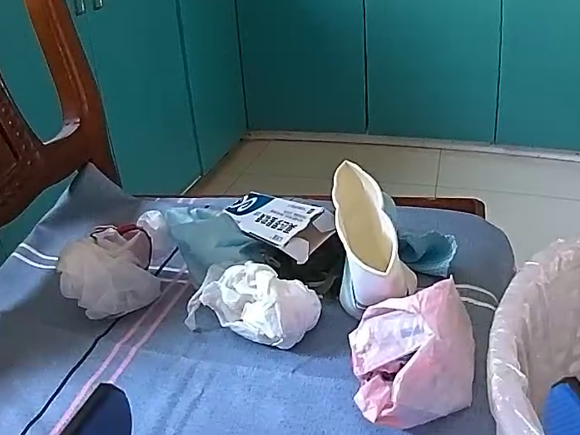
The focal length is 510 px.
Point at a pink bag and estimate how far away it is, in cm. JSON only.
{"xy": [416, 360], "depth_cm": 24.0}
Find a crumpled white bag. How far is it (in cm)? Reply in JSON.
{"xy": [258, 304], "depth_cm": 31.1}
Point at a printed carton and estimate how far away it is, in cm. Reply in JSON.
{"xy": [279, 223], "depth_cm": 36.3}
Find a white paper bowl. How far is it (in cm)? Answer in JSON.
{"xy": [370, 235], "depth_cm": 28.2}
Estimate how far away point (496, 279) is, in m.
0.37
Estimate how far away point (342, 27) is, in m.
1.50
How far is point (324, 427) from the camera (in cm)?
26.9
